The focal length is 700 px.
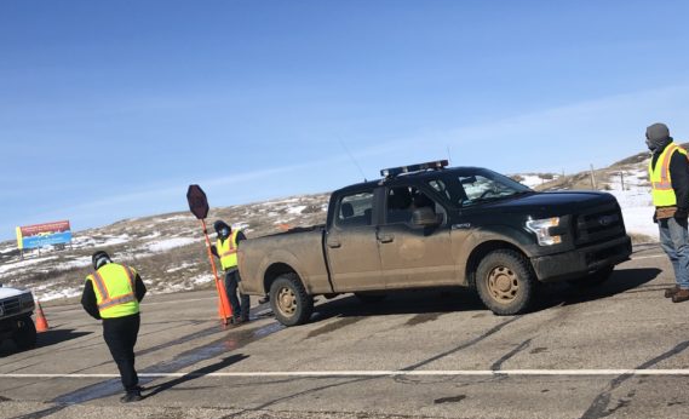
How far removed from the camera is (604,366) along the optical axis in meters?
6.00

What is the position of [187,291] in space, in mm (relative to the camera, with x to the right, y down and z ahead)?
(-4997, 2595, 22264)

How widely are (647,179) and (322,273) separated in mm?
38728

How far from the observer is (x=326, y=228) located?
1060cm

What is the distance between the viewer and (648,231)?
16936 millimetres

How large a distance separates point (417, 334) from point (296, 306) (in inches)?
111

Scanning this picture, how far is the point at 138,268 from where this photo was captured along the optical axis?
3354 centimetres

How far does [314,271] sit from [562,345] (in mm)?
4616

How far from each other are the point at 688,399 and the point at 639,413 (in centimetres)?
41

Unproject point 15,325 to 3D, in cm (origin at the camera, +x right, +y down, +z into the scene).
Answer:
(-652, 229, 1386)

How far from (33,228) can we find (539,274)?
7647cm

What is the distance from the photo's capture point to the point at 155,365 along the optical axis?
1007cm

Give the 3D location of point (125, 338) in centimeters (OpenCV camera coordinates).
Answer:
(-249, 146, 796)

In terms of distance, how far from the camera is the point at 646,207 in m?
22.5

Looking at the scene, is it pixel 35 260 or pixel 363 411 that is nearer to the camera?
pixel 363 411

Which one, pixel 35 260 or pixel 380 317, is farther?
pixel 35 260

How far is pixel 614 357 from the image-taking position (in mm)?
6204

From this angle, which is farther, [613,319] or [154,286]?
[154,286]

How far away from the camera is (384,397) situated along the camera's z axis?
20.5 ft

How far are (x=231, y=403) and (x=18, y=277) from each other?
39.0m

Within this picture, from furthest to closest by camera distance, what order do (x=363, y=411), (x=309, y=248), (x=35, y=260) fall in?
(x=35, y=260) > (x=309, y=248) > (x=363, y=411)

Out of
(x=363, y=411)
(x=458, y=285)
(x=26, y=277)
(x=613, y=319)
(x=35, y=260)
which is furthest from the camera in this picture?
(x=35, y=260)

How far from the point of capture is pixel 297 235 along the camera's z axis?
10987 millimetres
